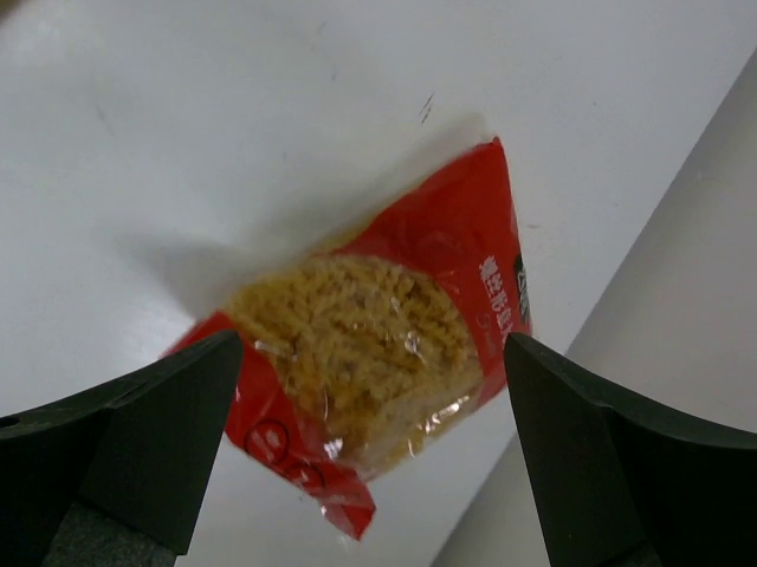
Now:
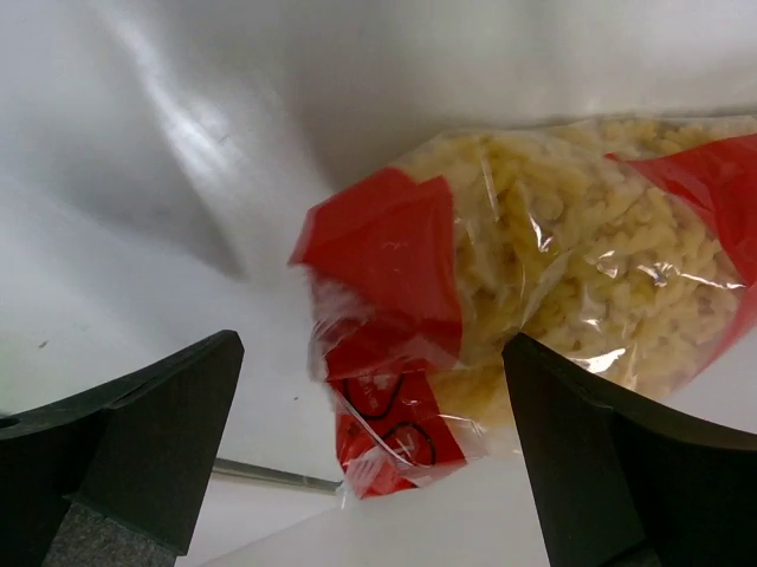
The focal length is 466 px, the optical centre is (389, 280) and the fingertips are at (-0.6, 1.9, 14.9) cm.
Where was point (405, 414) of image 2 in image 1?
[294, 459]
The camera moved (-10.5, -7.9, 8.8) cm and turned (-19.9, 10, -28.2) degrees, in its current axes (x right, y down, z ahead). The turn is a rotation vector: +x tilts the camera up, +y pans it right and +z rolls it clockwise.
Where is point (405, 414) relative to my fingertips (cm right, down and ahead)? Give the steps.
Same point in image 1: (294, 459)
Lens distortion: small
Without the rotation = (294, 459) rotated by (19.9, -10, 28.2) degrees = (178, 215)
Parallax in x = 178 - 405 = -227 px
Pixels from centre = 178 - 389 = -211 px
Depth = (focal length * move right - pixels from centre * move ahead) / parallax = (466 * (-10.5) - (-211) * 8.8) / (-227) = (-4893 - (-1856.8)) / (-227) = -3036.2 / (-227) = 13.4 cm
Right of the camera = (x - centre x) * depth / focal length = (405 - 389) * 13.4 / 466 = 0.5 cm
Down from the camera = (y - centre y) * depth / focal length = (414 - 280) * 13.4 / 466 = 3.9 cm
Offset = (right, down, depth) - fingertips = (0.5, 3.9, 13.4) - (-0.6, 1.9, 14.9) = (1.1, 2.0, -1.5) cm
Between the fingers? maybe
